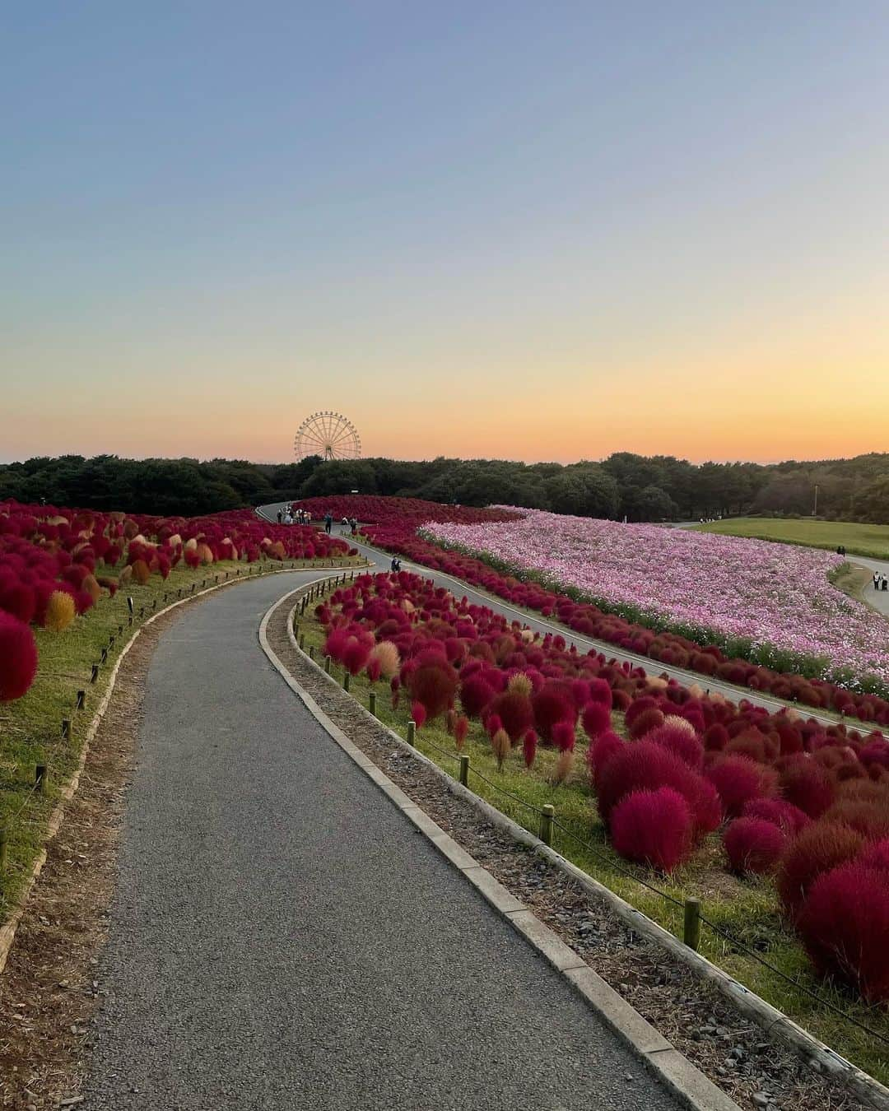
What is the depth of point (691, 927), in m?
5.867
